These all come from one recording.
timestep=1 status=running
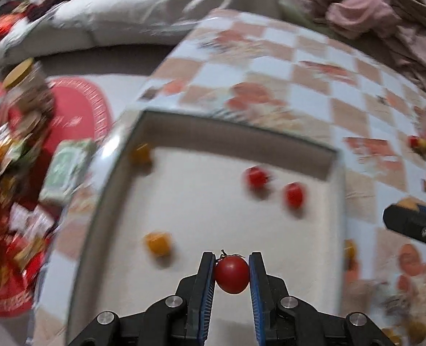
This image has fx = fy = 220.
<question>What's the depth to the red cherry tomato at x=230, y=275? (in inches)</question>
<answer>From the look of it, the red cherry tomato at x=230, y=275 is 4 inches from the camera.</answer>
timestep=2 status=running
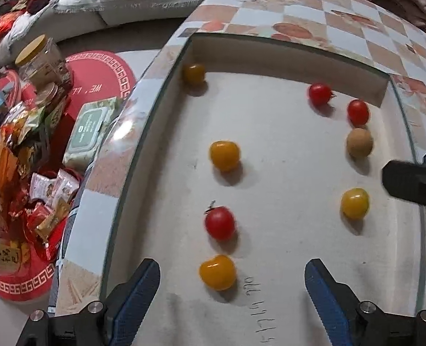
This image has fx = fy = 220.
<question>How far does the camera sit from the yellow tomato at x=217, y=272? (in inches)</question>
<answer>In camera coordinates, the yellow tomato at x=217, y=272 has a depth of 5 inches.</answer>
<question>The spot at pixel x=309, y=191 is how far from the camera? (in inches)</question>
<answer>The estimated depth of the spot at pixel x=309, y=191 from the camera is 6 inches.</answer>
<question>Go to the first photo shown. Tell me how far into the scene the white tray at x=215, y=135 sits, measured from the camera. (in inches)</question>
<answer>The white tray at x=215, y=135 lies at roughly 9 inches from the camera.</answer>
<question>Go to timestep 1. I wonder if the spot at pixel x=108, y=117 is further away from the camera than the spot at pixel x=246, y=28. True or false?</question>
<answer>true</answer>
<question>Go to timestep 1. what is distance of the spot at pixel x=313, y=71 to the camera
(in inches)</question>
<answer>Measured from the camera, the spot at pixel x=313, y=71 is 13 inches away.</answer>
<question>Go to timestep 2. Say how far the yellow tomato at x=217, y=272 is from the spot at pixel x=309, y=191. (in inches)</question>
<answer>The distance separating the yellow tomato at x=217, y=272 and the spot at pixel x=309, y=191 is roughly 3 inches.</answer>
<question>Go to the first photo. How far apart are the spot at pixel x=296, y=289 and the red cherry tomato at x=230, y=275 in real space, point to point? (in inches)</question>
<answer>The actual distance between the spot at pixel x=296, y=289 and the red cherry tomato at x=230, y=275 is close to 4 inches.</answer>
